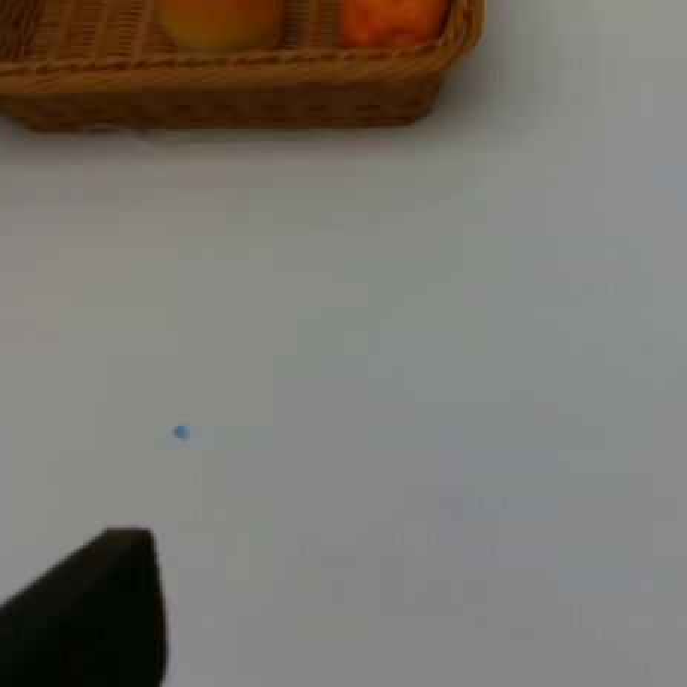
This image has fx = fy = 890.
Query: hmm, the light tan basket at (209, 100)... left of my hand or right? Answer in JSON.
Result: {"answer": "left"}
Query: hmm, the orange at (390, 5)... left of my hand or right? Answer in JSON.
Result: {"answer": "left"}
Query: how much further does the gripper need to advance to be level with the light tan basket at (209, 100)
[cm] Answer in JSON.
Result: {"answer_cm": 36.9}
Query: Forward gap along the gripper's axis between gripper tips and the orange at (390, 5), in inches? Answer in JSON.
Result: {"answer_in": 14.7}
